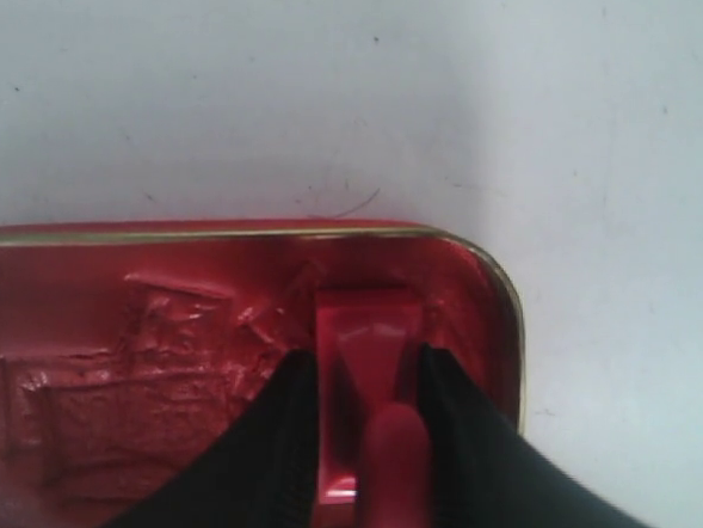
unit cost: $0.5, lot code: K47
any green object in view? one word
No
Is the red oval tin at column 136, row 372 less than 30 cm away from where the picture was taken?
Yep.
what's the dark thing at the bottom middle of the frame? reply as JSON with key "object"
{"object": "black gripper fingers"}
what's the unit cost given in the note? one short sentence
The unit cost is $0.5.
From where this photo was taken, how far away is the spot at column 642, row 343? (in cm)
15.5
am i right that the point at column 364, row 372 is further from camera than the spot at column 235, row 436
Yep.
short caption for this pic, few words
Gripper reaching into a red container
